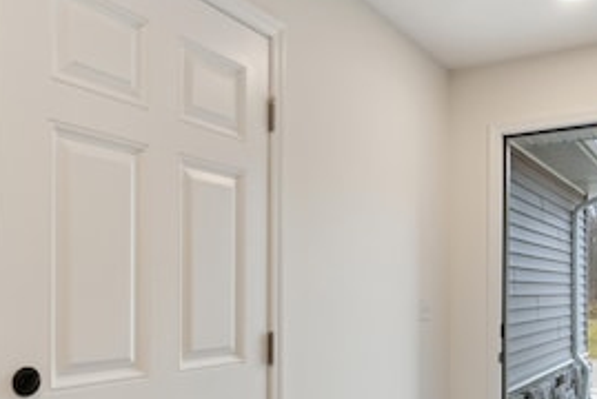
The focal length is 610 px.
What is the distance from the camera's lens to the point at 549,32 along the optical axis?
9.73ft

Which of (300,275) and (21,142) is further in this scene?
(300,275)

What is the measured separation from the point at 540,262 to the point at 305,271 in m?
2.56

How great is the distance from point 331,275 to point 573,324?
3402 millimetres

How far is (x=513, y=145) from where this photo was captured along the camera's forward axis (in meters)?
3.40

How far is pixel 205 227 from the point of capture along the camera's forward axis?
1.84m

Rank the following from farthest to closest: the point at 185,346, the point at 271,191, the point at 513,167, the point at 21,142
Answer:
the point at 513,167 → the point at 271,191 → the point at 185,346 → the point at 21,142

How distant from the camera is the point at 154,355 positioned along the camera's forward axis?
5.36ft

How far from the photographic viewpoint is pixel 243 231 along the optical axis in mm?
1977

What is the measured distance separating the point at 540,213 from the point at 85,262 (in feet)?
11.7

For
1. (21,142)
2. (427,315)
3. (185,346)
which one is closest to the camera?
(21,142)

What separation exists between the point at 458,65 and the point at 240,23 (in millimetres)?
1781

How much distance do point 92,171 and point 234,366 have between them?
29.5 inches

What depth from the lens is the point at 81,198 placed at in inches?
59.6

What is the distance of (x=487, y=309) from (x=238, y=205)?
183cm

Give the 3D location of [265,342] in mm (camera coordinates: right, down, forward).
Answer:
(-108, 492, 2027)

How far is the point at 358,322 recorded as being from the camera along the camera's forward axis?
2556mm

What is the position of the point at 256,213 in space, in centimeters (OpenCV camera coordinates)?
(-13, 6, 203)

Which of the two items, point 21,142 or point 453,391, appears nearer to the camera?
point 21,142

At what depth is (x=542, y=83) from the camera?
3209 millimetres

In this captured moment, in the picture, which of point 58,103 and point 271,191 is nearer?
point 58,103

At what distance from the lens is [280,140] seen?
2.17 metres

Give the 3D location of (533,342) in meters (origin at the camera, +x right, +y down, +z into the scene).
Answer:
(1.62, 0.99, 3.96)
